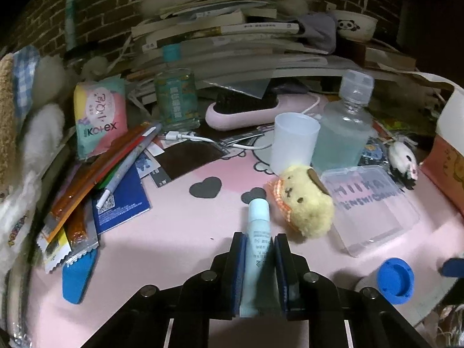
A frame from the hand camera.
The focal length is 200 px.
Q: If the camera faces along -z, as in OpenGL, which would have the smaller z coordinate, the pale blue tube or the white cup?
A: the white cup
Q: Suppose the photo is turned upside down. Does the white cup end up nearer the top than the yellow dog plush?
A: no
